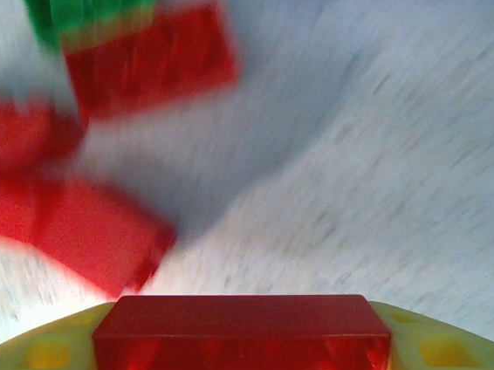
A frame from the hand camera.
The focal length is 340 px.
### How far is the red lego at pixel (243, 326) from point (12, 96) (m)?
0.151 m

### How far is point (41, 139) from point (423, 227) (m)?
0.163 m

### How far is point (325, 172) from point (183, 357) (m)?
0.104 m

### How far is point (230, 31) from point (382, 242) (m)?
0.117 m

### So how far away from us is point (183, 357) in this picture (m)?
0.076 m

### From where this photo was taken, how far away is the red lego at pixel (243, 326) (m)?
0.080 m

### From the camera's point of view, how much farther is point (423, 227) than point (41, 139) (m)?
0.032 m

